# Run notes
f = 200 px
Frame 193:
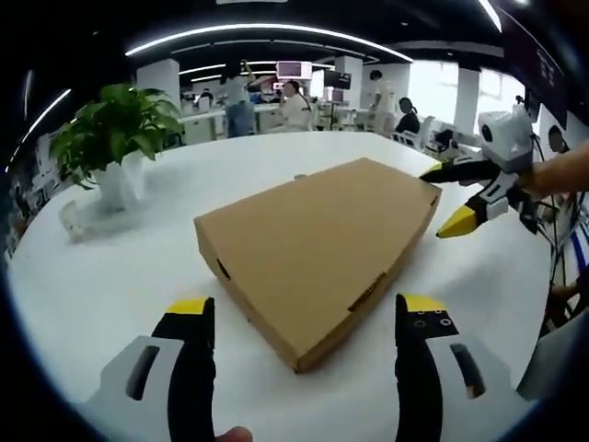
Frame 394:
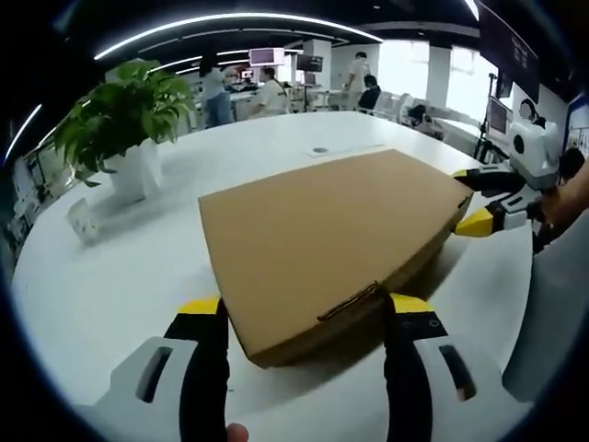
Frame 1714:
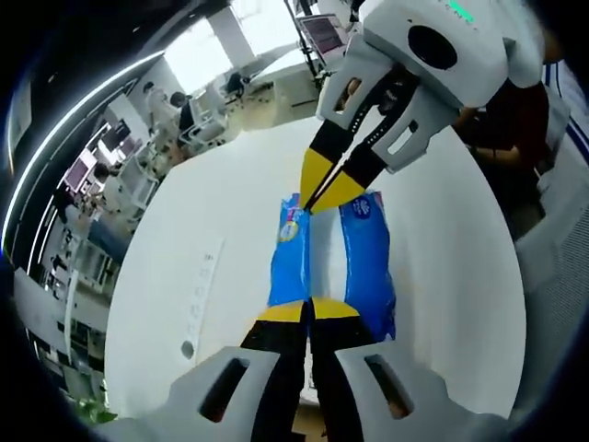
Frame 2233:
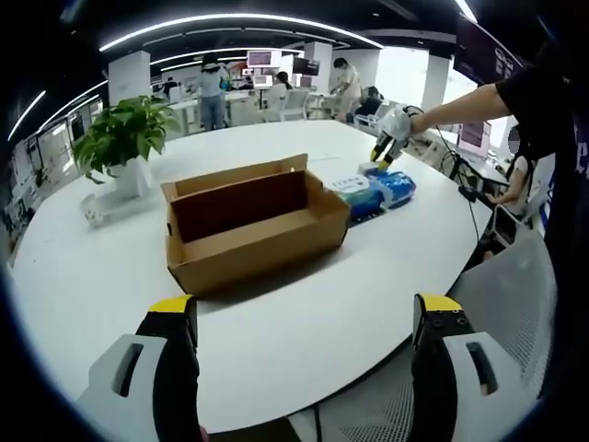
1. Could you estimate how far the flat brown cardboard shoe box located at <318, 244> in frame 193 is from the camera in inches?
5.7
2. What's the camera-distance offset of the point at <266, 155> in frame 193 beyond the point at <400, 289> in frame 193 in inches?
15.7
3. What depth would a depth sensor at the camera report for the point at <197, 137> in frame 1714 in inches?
68.9
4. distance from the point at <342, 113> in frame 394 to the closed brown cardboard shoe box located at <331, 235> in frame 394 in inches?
43.2
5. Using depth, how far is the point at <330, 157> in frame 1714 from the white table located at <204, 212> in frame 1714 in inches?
18.3
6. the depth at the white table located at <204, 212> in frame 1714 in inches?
19.1
